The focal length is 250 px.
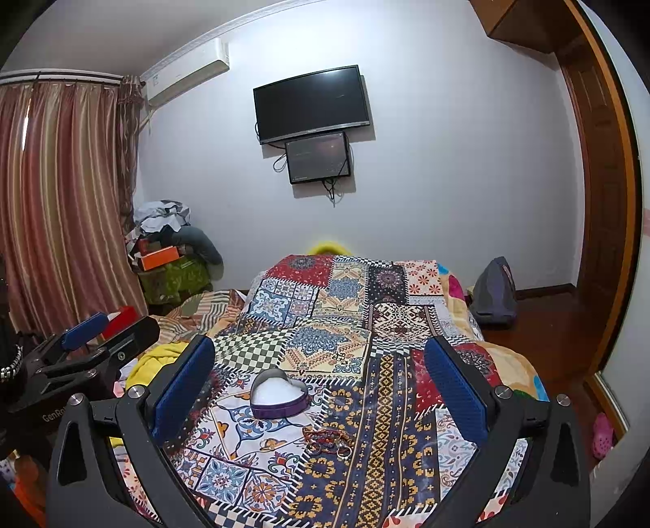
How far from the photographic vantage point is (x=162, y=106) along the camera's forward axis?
1.580 m

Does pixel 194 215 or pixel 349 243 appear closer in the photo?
pixel 349 243

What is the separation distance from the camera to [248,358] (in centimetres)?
49.2

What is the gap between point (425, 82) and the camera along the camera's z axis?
1.160 m

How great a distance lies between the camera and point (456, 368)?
0.272ft

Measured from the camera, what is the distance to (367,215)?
1561 mm

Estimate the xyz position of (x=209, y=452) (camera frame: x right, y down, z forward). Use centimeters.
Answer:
(-16.0, 27.4, 27.3)

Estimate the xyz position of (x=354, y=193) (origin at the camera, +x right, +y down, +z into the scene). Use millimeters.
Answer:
(234, -473, 1535)

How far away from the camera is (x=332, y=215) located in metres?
1.617

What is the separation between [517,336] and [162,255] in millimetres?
2354

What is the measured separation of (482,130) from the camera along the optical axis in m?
1.173

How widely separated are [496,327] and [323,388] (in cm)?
139.0

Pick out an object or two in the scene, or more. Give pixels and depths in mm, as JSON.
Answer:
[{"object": "dark bag", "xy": [494, 291], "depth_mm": 1247}]

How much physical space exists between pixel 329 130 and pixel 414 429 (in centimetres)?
153.1

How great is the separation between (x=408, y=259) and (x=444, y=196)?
1.591 ft

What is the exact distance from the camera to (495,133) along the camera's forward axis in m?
1.151

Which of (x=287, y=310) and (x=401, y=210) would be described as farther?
(x=401, y=210)

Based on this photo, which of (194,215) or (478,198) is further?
(194,215)
